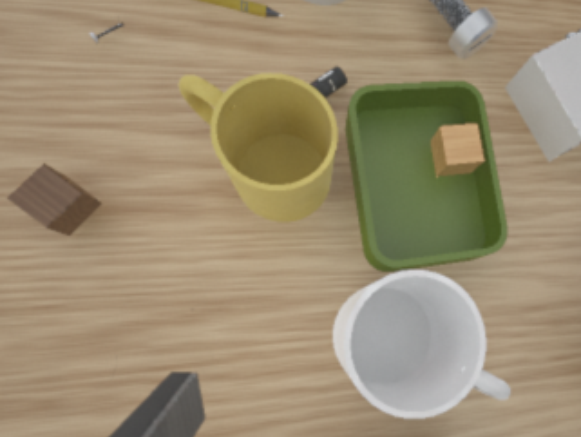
Operator: What's the z-distance of the tray at [411, 178] from the camera? A rough figure will do. Don't use digits.
Robot: Thirty-three centimetres
Operator: How far does the surface at [33, 165] lie from the point of view of this shot? A rough figure will do. Don't use digits.
Robot: Thirty-five centimetres
Operator: How much distance separates the camera from the mug at [413, 345]? A rough figure will do. Don't use digits.
Robot: Thirty-one centimetres
Operator: What's the depth to the battery at [330, 82]? A rough figure will do. Don't use digits.
Robot: Thirty-four centimetres
Operator: How far away from the viewer does the block at [457, 149] sit? A rough figure will do. Don't use digits.
Robot: Thirty-one centimetres
